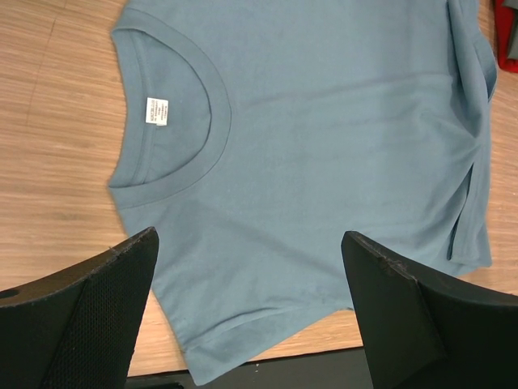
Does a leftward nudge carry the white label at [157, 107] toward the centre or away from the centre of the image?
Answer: Away from the centre
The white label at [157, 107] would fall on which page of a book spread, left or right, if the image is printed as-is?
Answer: Left
